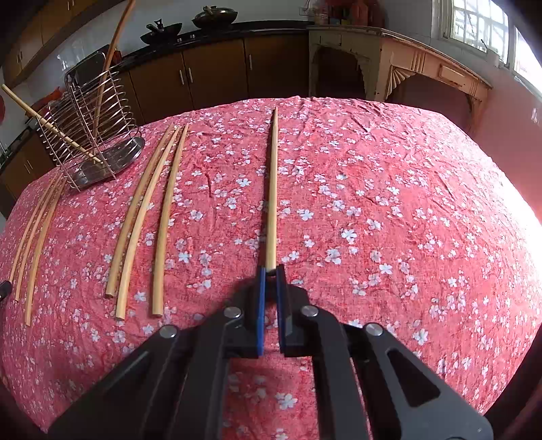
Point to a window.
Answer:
(480, 24)

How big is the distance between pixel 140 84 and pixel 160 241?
1418mm

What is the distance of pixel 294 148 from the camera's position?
0.22 meters

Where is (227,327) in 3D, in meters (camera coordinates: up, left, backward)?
(-0.041, 0.017, -0.071)

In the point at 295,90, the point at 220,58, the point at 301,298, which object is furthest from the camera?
the point at 295,90

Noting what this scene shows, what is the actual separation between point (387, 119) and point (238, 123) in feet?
0.81

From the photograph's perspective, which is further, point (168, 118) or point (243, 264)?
point (168, 118)

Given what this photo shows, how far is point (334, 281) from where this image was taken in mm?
126

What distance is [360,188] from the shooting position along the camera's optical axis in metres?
0.18

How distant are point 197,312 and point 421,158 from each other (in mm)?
303

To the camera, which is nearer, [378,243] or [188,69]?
[378,243]

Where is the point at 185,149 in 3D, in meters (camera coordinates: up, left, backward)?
(0.089, 0.106, -0.233)

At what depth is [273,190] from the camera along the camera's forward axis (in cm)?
17.5

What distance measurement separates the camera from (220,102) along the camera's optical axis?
1207 millimetres

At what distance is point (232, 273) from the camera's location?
0.13 meters

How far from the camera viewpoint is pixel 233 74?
1065 mm

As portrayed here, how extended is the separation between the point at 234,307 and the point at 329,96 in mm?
1111

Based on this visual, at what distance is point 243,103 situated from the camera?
314 millimetres
